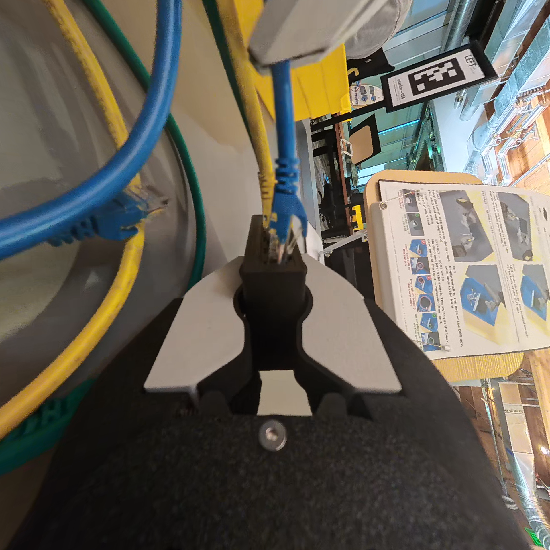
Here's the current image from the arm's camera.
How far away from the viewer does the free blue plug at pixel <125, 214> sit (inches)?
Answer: Approximately 2.9 in
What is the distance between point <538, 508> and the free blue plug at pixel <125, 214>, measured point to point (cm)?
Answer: Approximately 662.0 cm
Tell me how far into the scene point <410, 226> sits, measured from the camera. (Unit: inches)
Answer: Approximately 14.6 in
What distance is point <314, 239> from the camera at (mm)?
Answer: Approximately 497 mm
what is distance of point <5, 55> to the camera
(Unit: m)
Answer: Approximately 0.075 m
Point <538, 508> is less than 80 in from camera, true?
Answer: No
